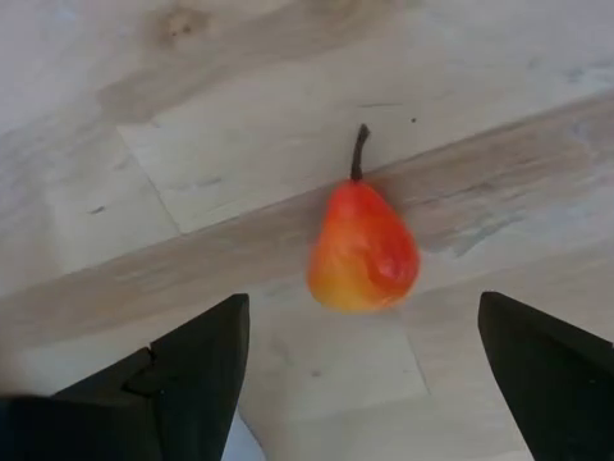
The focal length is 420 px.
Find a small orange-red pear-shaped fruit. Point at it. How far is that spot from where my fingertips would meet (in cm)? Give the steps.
Where the fingertips would meet: at (362, 307), depth ~ 11.0 cm
Small orange-red pear-shaped fruit: at (365, 263), depth ~ 11.0 cm
Forward = object depth - fingertip depth = 11.0 - 11.0 = 0.0 cm
Right of the fingertips ~ 0.1 cm
Down from the fingertips ~ -1.2 cm
Straight-line distance = sqrt(forward**2 + right**2 + down**2) = sqrt(0.0**2 + 0.1**2 + (-1.2)**2) = 1.2 cm
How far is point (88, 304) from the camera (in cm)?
14.9
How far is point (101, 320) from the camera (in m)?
0.152
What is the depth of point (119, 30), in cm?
10.5
